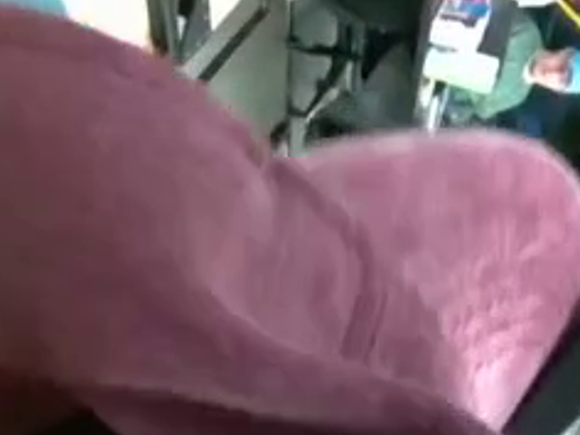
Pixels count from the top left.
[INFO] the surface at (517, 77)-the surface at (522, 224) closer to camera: the surface at (522, 224)
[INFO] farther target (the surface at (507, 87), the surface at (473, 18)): the surface at (507, 87)
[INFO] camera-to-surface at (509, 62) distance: 10 ft
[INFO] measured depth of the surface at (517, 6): 9 ft
